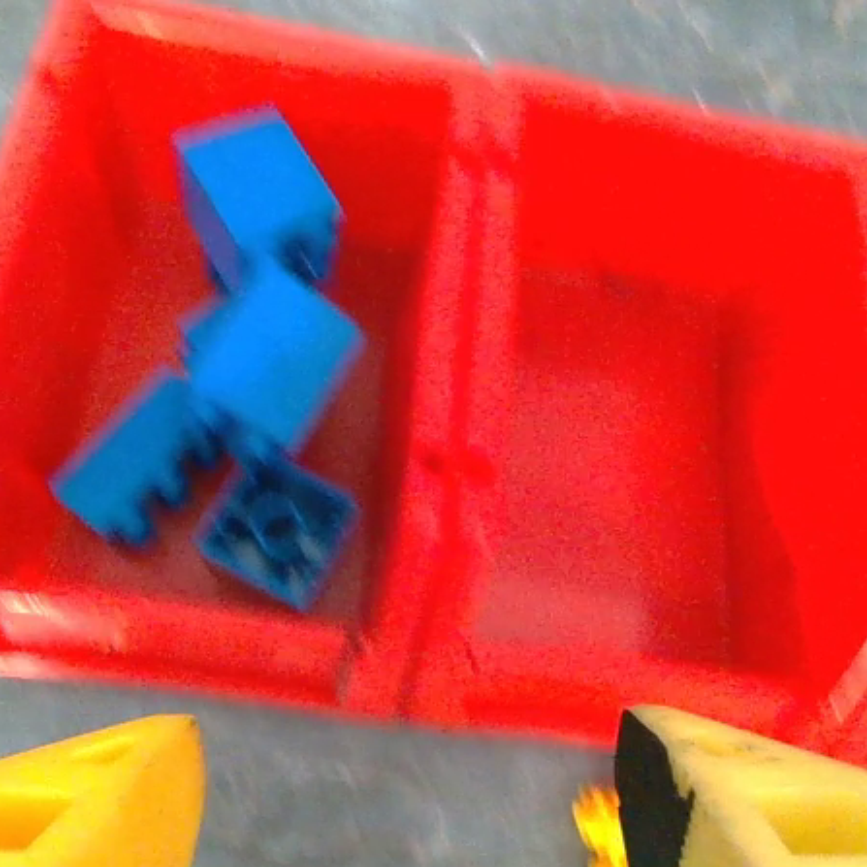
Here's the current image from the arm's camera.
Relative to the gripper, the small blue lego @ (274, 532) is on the left.
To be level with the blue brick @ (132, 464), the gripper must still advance 12.1 centimetres.
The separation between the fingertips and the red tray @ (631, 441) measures 20.1 centimetres.
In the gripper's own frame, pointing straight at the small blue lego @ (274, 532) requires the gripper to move down.
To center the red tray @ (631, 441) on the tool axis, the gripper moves 8.1 centimetres right and 3.8 centimetres down.
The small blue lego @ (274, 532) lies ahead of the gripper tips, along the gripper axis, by 10.9 centimetres.
